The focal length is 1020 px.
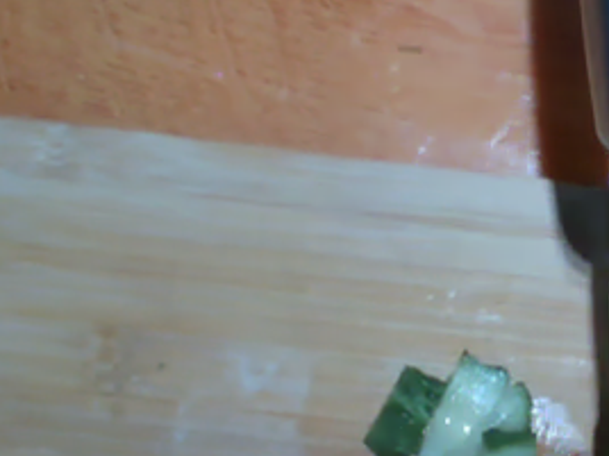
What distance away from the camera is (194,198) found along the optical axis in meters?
0.297

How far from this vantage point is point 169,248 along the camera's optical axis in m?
0.296

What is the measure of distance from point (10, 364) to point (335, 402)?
90 mm

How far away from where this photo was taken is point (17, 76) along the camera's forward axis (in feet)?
1.082

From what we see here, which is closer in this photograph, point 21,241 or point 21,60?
point 21,241

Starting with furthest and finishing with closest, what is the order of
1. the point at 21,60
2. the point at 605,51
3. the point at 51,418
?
the point at 21,60 > the point at 51,418 > the point at 605,51

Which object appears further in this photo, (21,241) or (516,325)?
(21,241)

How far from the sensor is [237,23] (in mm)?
320

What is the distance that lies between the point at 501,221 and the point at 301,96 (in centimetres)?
7.4

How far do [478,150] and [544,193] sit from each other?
0.029 meters

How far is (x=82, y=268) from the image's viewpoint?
0.982ft

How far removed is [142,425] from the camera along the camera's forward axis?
288 millimetres

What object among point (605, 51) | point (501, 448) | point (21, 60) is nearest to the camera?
point (605, 51)

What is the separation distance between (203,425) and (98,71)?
11.3 cm

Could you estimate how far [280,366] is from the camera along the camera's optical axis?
283 millimetres

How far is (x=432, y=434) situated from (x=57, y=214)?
4.76 inches

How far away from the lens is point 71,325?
29.7 cm

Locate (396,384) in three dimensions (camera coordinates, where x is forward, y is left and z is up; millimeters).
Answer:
(275, -24, -42)

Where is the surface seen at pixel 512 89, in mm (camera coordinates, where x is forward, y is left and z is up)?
(300, -61, 41)

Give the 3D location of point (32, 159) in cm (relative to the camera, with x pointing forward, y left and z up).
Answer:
(30.7, 7.4, 1.9)

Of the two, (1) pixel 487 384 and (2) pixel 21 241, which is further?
(2) pixel 21 241

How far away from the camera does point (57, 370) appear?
296mm

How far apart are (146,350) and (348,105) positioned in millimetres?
91
